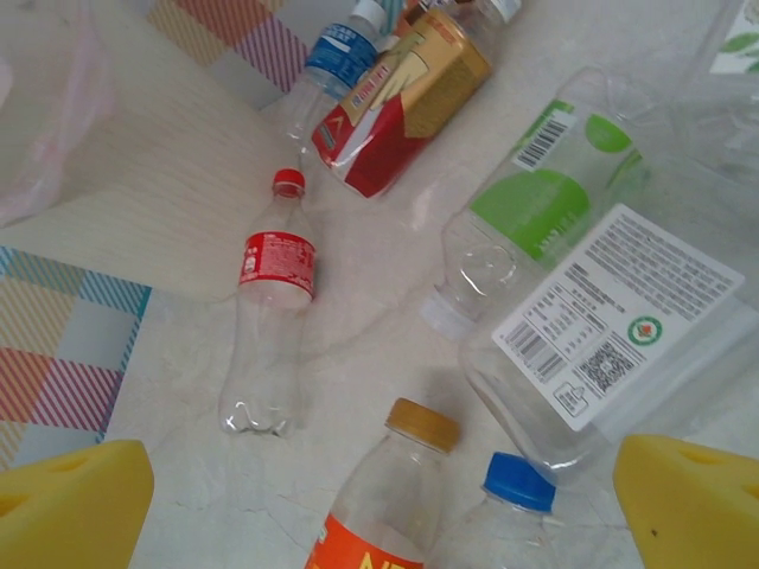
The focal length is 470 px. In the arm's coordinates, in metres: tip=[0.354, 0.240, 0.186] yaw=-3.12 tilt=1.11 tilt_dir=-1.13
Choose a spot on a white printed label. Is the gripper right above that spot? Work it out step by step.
White printed label: at (739, 50)
Going straight down, the gripper lands at: (624, 501)
Gap right in the image: about 0.099 m
Gap up in the image: about 0.160 m
Image right, in the arm's axes = (cos(yaw), sin(yaw)) = (cos(-3.12), sin(-3.12)) = (-1.000, -0.022)
Image up, in the arm's axes = (-sin(yaw), cos(yaw)) = (0.022, -1.000)
Move = gap right * image right + gap up * image up = 0.099 * (-1.000, -0.022) + 0.160 * (0.022, -1.000) = (-0.095, -0.162) m
New position = tip + move = (0.354, 0.240) + (-0.095, -0.162) = (0.259, 0.078) m
Distance to move = sqrt((-0.095)^2 + (-0.162)^2) = 0.188 m
Lined up (within 0.02 m)? 0.188 >= 0.02, so no
